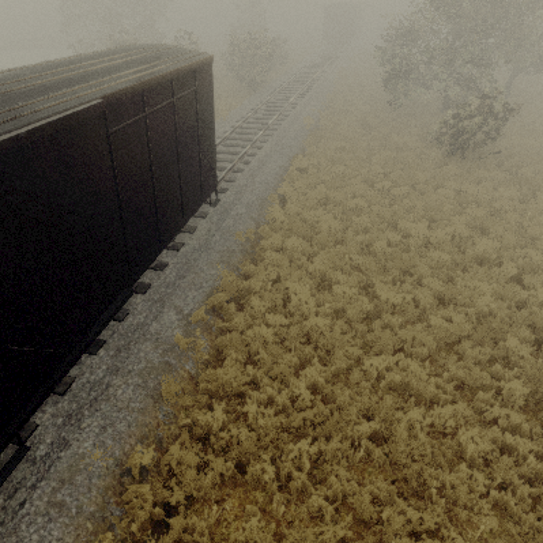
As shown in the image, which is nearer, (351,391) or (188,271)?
(351,391)

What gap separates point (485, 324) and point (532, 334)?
1.23 m

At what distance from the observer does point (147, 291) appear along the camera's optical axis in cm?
1025

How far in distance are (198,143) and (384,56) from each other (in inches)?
813

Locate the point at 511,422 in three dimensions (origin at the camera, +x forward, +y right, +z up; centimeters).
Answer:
(819, 414, -260)

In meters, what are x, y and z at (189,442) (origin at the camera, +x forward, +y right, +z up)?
(7.46, -1.41, -2.87)

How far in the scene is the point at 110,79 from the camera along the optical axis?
7.24 metres

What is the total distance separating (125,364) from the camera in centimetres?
852

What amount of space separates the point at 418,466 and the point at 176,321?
17.6 ft

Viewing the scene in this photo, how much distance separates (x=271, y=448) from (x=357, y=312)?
4040mm

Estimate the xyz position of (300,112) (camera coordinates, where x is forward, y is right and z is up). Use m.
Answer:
(25.75, 1.64, 9.60)

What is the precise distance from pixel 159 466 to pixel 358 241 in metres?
8.89

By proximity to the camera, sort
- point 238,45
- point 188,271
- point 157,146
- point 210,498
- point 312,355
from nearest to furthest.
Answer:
1. point 210,498
2. point 157,146
3. point 312,355
4. point 188,271
5. point 238,45

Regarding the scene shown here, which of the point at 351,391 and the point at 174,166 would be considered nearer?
the point at 351,391

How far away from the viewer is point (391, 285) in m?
11.1

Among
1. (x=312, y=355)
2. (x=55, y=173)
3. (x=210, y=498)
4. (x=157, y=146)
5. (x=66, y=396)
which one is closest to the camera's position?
(x=55, y=173)

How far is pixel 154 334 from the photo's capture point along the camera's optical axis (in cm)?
926

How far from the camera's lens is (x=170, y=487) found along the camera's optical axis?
7.11m

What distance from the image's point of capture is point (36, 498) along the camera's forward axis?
6.27 m

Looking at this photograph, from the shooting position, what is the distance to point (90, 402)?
767 cm

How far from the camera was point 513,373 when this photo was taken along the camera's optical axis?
919 centimetres

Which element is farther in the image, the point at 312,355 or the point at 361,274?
the point at 361,274

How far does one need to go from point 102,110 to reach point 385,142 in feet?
58.2
